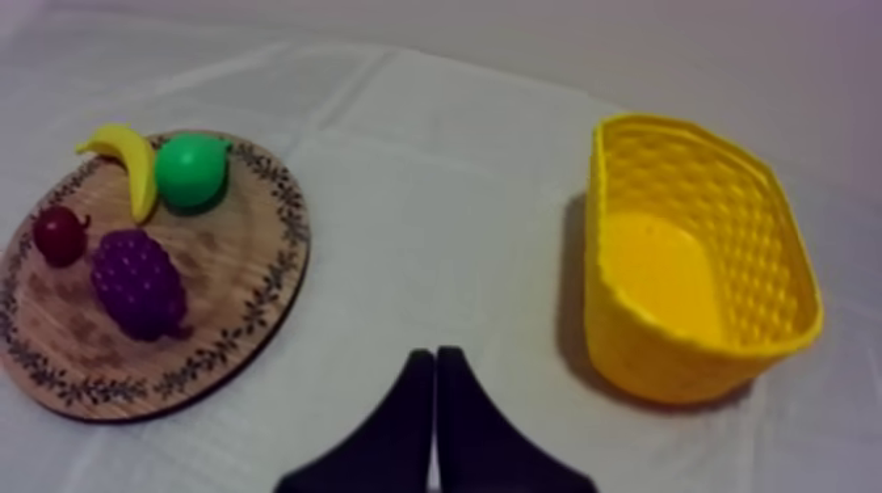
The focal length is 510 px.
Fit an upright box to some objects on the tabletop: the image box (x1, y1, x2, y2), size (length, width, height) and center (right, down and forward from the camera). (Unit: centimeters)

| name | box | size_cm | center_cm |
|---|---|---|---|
| yellow plastic basket | [585, 115, 823, 404] | [21.7, 17.6, 10.3] | [17.9, 1.0, 35.3] |

